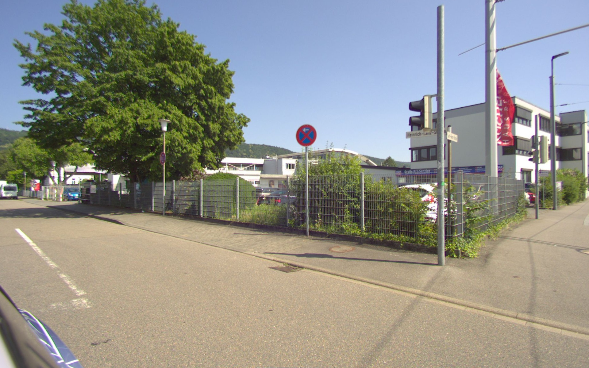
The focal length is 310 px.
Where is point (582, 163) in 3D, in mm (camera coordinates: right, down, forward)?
(40274, -2595, 42093)

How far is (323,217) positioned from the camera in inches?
339

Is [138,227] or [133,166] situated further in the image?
[133,166]

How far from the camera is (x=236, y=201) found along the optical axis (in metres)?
12.5

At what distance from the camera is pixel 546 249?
6.55 meters

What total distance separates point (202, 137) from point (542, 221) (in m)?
16.1

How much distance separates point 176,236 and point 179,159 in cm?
824

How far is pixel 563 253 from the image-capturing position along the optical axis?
626 centimetres

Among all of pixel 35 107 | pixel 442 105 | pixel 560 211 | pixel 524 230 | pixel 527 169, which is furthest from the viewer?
pixel 527 169

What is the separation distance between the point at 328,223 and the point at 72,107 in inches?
633

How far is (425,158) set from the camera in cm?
4562

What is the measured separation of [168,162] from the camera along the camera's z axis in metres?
16.2

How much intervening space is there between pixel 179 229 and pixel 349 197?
20.6ft

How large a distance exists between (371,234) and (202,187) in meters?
7.75

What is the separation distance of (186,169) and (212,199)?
17.1ft

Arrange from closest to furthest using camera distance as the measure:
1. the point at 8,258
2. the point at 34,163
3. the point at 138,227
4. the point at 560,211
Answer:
1. the point at 8,258
2. the point at 138,227
3. the point at 560,211
4. the point at 34,163

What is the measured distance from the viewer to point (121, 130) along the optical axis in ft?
48.6

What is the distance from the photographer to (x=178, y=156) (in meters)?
16.0

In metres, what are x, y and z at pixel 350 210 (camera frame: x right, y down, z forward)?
(1.63, 0.72, 8.25)

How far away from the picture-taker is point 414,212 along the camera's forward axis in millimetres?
6475

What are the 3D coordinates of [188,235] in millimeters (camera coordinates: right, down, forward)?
(-3194, 1617, 9634)

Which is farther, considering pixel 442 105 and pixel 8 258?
pixel 8 258

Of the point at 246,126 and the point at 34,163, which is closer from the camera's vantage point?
the point at 246,126
